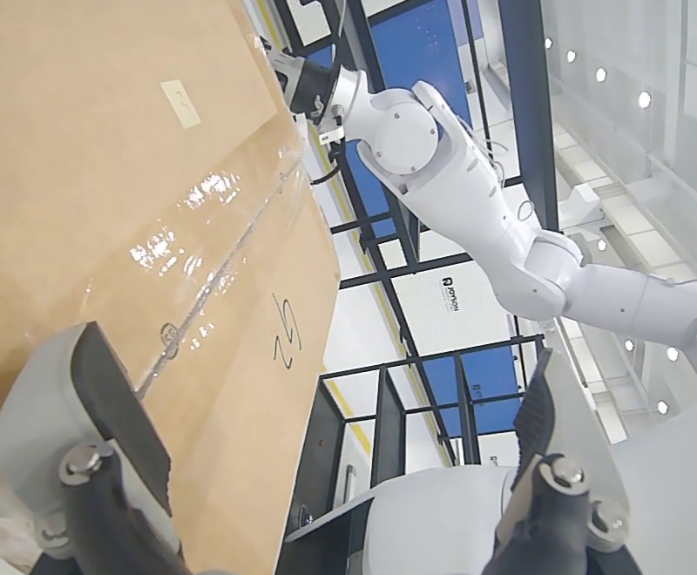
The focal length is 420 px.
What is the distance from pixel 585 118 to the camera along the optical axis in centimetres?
530.0

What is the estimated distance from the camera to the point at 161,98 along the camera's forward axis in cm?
18.2

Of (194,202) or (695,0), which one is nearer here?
(194,202)

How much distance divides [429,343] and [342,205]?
1.55 m

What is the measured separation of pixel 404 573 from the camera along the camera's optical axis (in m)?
0.48

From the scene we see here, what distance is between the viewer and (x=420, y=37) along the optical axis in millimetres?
2737

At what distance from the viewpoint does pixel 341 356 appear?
2.53m

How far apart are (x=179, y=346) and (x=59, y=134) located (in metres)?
0.08

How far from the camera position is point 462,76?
2.85 meters

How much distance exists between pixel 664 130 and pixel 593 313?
5021 millimetres

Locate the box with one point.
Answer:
(23, 130)

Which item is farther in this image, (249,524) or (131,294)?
(249,524)

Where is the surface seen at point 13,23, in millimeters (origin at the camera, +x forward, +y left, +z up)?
(116, 95, 75)

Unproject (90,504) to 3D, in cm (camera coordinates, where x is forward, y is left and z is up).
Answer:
(6.5, 4.5, -3.7)

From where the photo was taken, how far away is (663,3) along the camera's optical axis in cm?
417.7

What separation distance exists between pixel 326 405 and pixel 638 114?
4.87 m

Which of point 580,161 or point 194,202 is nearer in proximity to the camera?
point 194,202

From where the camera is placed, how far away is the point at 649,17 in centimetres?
433.1
